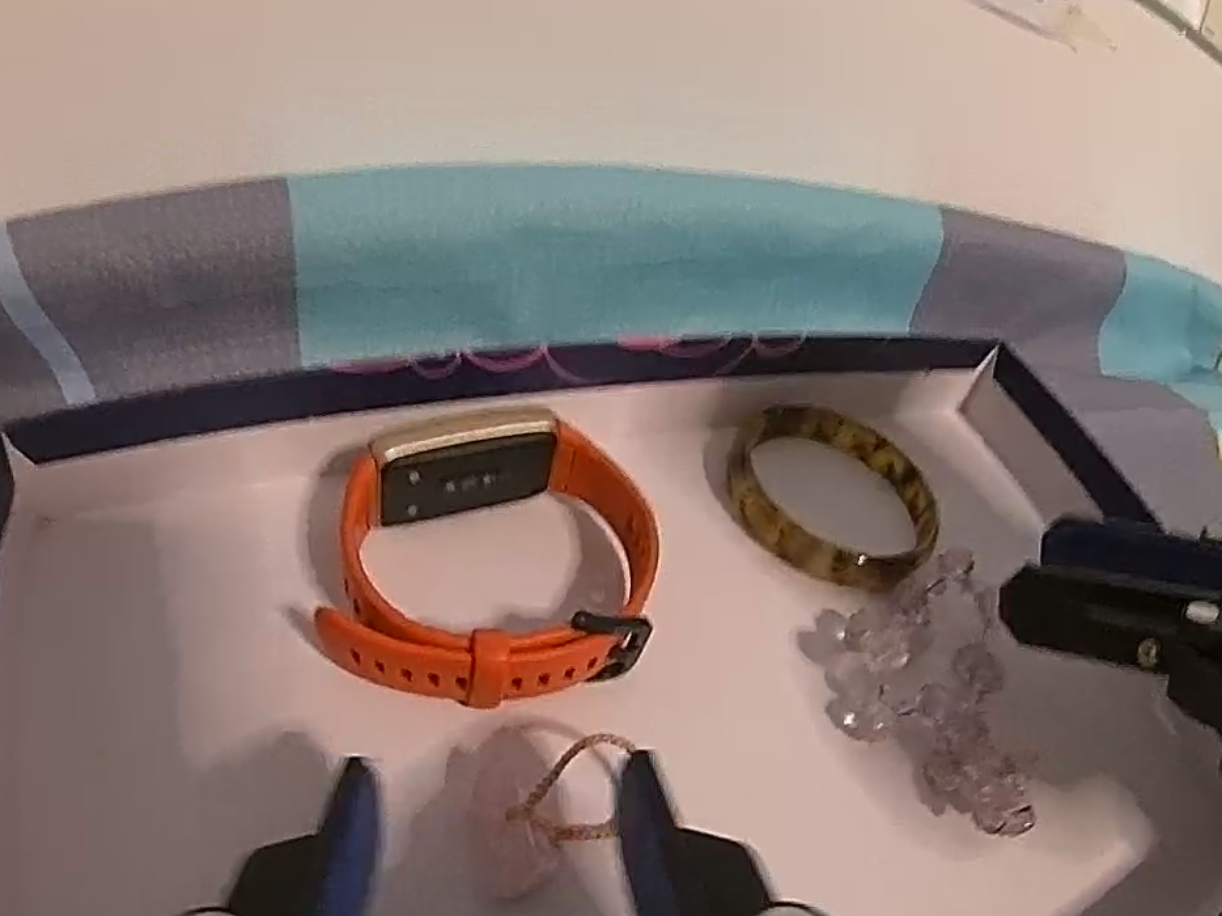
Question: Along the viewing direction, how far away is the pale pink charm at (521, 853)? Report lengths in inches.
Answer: ~5.4 inches

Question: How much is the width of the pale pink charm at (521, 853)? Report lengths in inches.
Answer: ~0.6 inches

